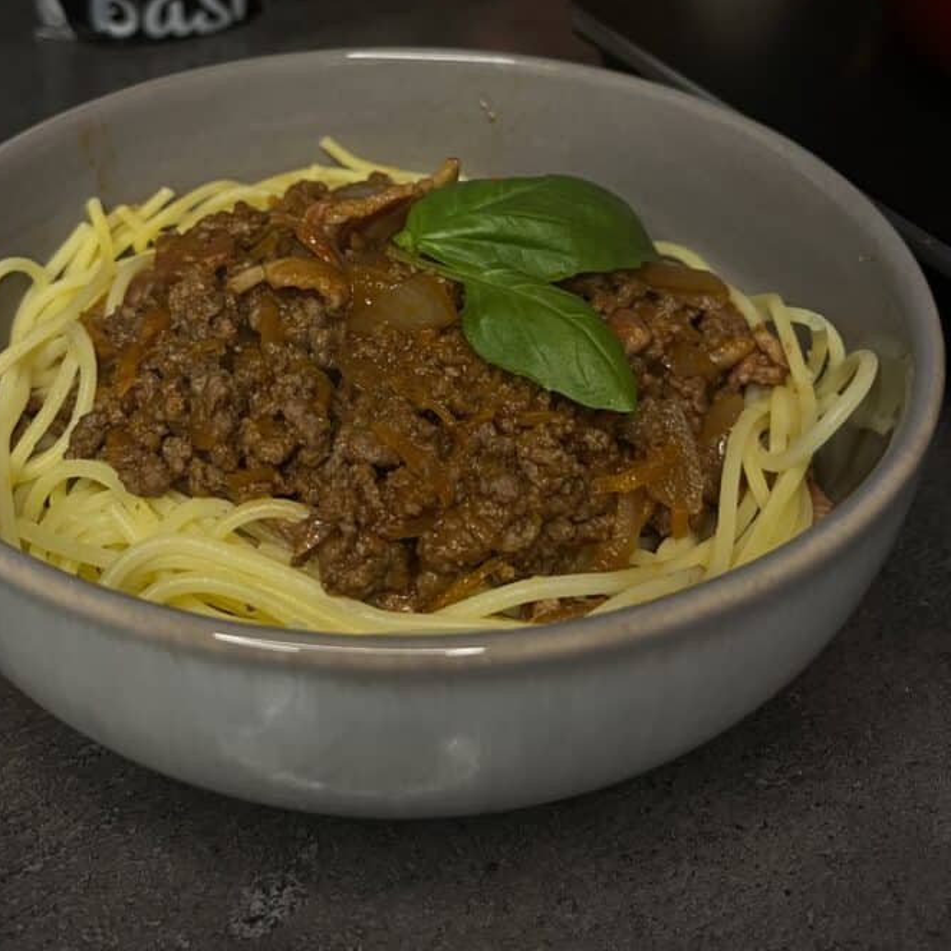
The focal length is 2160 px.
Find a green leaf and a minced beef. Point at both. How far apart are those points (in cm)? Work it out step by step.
Green leaf: at (527, 227), depth ≈ 41.3 cm
Minced beef: at (405, 402), depth ≈ 39.9 cm
Gap across the image ≈ 4.0 cm
Depth gap = 41.3 − 39.9 = 1.4 cm
Total distance = √(gap across the image² + depth gap²) = √(4.0² + 1.4²) = 4.2 cm
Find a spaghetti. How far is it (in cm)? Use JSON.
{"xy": [249, 536], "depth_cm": 40.4}
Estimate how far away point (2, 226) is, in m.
0.437
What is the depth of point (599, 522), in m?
0.393
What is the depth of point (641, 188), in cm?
46.4
